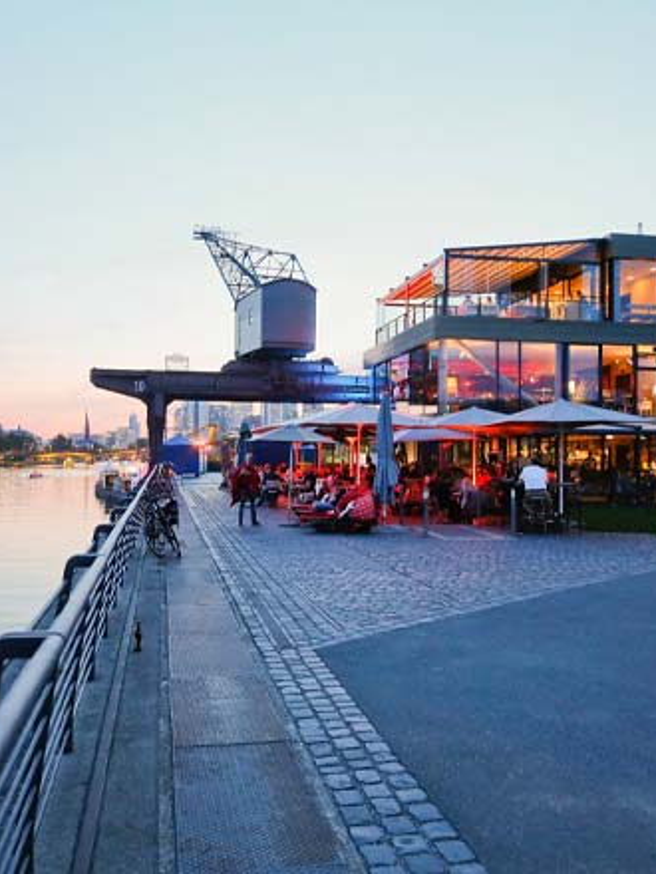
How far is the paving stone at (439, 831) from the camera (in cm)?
358.2
